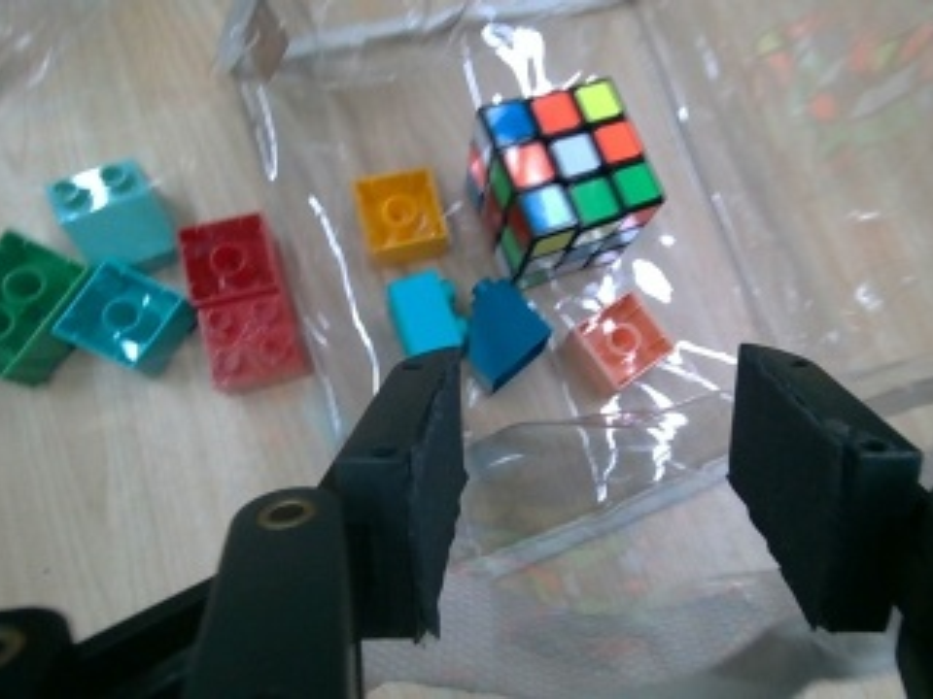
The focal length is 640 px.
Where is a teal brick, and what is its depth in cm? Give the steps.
Pixel: (112, 214)
Endpoints: (96, 167), (128, 264)
Apparent size = sqrt((128 - 96)^2 + (264 - 167)^2) = 102 px
True size: about 3.5 cm
Depth = focal length * true size / apparent size = 640 * 3.5 / 102 = 22.0 cm
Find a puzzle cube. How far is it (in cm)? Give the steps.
Pixel: (564, 182)
Endpoints: (483, 212), (641, 145)
Apparent size = sqrt((641 - 483)^2 + (212 - 145)^2) = 172 px
True size: about 6.8 cm
Depth = focal length * true size / apparent size = 640 * 6.8 / 172 = 25.3 cm
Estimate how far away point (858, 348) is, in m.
0.306
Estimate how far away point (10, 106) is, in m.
0.257
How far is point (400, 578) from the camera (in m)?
0.074
